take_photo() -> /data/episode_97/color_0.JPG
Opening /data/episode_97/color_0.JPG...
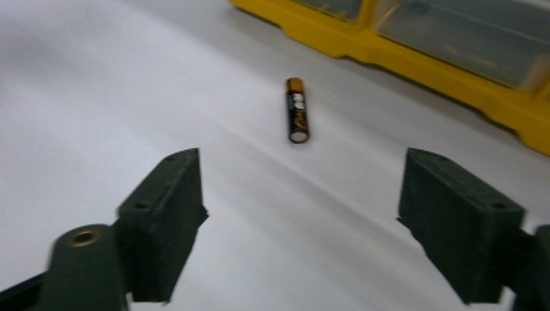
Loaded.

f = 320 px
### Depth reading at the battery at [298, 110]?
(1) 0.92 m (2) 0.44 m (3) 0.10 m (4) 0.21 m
4

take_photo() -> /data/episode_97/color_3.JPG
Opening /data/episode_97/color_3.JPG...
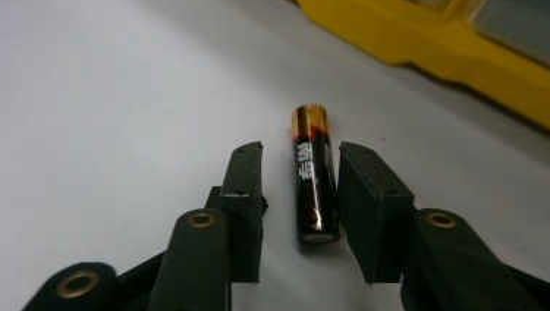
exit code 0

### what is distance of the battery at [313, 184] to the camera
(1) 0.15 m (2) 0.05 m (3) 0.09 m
3

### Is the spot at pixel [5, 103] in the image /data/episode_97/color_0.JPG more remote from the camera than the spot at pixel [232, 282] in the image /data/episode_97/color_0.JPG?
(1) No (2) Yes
2

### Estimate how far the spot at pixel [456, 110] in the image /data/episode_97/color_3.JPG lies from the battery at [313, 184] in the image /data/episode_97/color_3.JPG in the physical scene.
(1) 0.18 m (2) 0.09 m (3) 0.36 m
2

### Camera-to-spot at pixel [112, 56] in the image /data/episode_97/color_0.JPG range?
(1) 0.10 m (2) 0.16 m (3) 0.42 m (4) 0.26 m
4

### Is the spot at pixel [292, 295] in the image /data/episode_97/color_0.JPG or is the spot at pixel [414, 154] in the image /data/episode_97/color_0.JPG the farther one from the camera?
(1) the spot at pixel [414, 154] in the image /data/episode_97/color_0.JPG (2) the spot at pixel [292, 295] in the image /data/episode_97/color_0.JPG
2

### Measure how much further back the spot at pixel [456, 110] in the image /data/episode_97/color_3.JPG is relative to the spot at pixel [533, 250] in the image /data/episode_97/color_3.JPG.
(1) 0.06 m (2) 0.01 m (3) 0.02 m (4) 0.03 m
4

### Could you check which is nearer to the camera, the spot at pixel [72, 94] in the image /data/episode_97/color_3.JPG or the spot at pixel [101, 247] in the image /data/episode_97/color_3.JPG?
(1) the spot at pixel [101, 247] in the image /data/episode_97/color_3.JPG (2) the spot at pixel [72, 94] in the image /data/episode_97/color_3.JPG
1

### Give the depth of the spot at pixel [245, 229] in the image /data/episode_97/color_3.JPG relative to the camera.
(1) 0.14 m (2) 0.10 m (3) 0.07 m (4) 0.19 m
3

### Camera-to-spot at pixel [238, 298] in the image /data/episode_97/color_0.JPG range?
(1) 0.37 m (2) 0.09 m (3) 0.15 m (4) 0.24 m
3

